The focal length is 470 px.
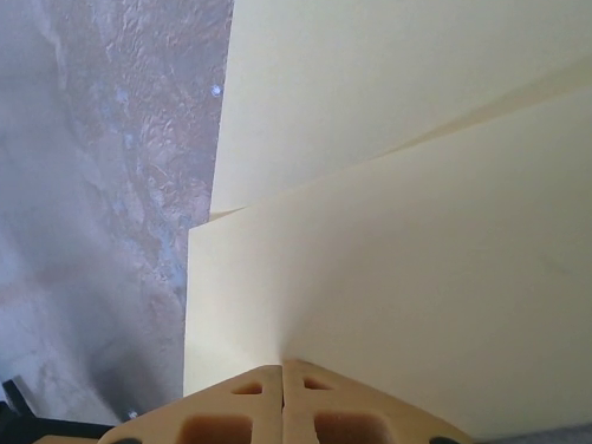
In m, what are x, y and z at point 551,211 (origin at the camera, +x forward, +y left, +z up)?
(0.048, -0.026, 0.001)

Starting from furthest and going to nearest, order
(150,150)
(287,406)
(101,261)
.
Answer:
1. (101,261)
2. (150,150)
3. (287,406)

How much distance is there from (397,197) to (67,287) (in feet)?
0.574

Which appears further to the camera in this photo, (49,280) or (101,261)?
(49,280)

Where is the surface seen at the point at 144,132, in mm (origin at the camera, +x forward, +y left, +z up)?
(102, 34, 20)

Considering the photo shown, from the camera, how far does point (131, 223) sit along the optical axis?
124 millimetres

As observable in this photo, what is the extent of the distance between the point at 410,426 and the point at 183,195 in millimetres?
62

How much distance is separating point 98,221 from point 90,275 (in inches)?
1.37

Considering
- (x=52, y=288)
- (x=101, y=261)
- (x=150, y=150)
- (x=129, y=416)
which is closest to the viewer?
(x=150, y=150)

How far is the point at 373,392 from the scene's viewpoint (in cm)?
7.8

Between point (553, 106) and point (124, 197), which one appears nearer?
point (553, 106)

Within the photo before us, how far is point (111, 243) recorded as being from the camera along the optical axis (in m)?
0.140

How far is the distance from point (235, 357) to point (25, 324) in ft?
0.869

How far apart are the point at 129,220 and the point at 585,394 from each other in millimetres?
107

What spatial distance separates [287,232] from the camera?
79mm

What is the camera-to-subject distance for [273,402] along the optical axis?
7.4 centimetres

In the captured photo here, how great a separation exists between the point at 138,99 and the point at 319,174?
2.02 inches

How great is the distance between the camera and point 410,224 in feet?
0.199

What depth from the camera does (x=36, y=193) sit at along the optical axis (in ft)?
0.592

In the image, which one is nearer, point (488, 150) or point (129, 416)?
point (488, 150)

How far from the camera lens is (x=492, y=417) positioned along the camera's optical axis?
6.2 centimetres

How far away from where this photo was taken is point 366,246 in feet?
0.221

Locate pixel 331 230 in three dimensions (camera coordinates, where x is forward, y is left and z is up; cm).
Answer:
(7.1, -0.5, -0.1)
